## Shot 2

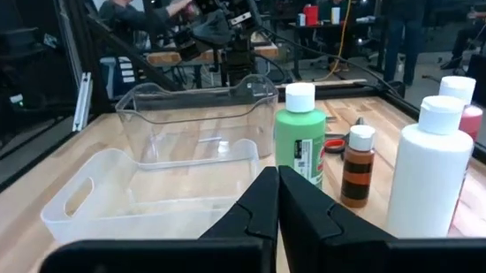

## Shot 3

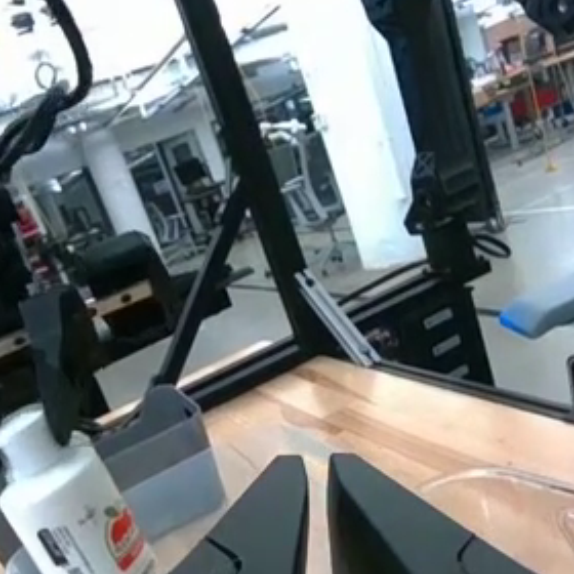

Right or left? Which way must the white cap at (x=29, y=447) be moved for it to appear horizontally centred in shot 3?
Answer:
right
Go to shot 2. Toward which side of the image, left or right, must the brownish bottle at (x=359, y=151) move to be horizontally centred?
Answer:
left
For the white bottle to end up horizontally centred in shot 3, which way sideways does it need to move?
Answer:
right
